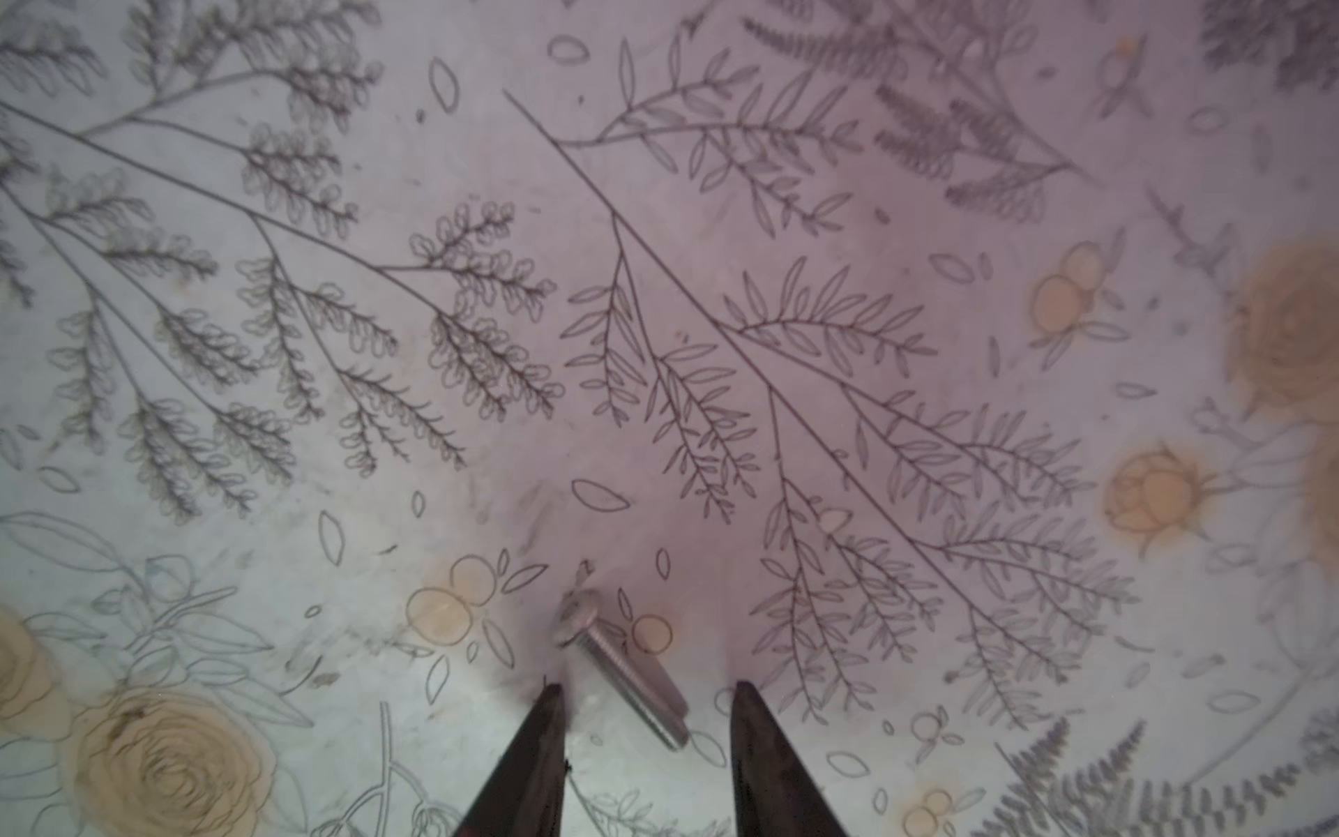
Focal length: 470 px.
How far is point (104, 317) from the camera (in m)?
0.079
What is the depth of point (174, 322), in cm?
8.0
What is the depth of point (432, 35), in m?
0.074
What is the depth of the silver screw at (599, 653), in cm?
9.9
